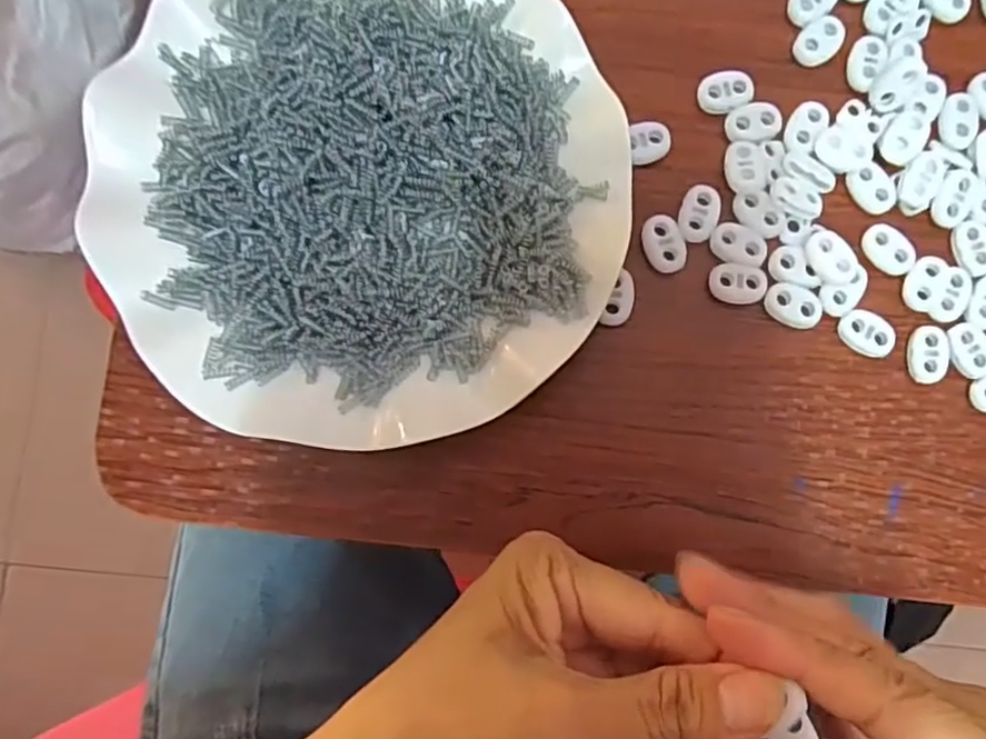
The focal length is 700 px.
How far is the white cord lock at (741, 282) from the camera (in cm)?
27.6
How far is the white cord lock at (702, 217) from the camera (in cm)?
27.4
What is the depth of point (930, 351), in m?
0.28
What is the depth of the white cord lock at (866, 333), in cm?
27.7
